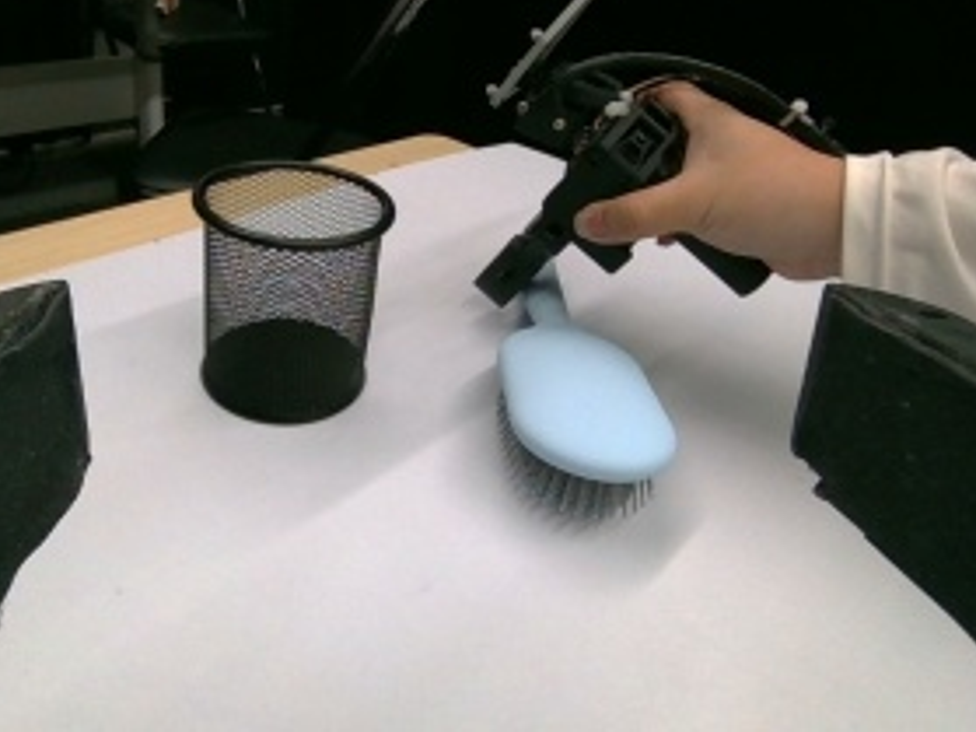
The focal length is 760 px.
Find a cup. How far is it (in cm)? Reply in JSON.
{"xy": [295, 215], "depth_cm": 38.3}
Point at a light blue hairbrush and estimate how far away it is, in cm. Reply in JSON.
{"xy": [589, 432], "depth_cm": 31.8}
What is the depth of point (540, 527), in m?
0.32
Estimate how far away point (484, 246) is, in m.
0.55
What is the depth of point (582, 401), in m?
0.34
